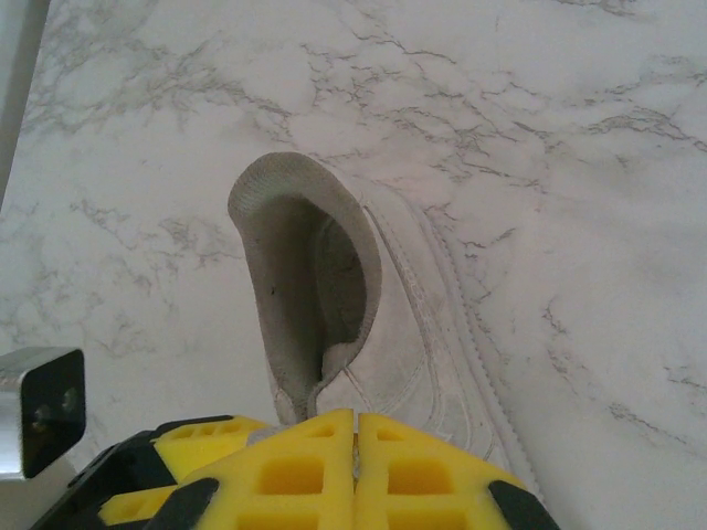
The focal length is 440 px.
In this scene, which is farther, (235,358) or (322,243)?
(235,358)

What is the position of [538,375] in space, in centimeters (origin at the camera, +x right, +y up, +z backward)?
(9.3, -5.4, -21.7)

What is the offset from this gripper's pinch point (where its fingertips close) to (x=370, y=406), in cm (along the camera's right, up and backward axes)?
(0.6, -1.5, -6.6)

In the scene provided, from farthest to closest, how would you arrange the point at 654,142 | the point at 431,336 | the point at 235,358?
the point at 235,358 > the point at 654,142 > the point at 431,336

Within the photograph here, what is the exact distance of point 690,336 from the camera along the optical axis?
0.627 feet

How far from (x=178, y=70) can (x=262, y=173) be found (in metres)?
0.279

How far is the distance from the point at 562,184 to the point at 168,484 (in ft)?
0.805

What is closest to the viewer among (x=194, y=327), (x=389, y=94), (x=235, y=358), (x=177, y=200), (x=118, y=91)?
(x=389, y=94)

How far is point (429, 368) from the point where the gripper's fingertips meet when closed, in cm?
9.0

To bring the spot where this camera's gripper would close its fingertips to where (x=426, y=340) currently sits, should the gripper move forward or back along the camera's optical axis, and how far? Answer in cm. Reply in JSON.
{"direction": "forward", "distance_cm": 8.5}

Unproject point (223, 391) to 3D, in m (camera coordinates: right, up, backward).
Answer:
(-0.093, -0.088, -0.311)

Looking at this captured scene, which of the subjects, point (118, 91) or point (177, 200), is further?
point (118, 91)

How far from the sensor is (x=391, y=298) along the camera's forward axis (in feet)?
0.559

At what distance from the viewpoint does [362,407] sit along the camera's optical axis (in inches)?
6.19

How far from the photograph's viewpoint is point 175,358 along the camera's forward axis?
0.338m

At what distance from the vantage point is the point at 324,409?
0.512 feet

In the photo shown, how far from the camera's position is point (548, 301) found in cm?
22.0

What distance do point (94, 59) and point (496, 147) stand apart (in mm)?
436

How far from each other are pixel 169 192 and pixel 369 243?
0.258 m

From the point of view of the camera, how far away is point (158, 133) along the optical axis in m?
0.385

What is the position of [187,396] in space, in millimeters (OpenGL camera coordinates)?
(-125, -97, -326)

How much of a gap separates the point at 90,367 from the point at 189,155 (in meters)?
0.210

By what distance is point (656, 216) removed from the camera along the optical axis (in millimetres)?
203

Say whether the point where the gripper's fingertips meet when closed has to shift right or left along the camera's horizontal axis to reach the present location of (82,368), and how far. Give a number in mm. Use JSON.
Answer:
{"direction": "left", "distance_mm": 124}

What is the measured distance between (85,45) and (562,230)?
513 millimetres

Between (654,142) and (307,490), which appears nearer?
(307,490)

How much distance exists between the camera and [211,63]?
1.194ft
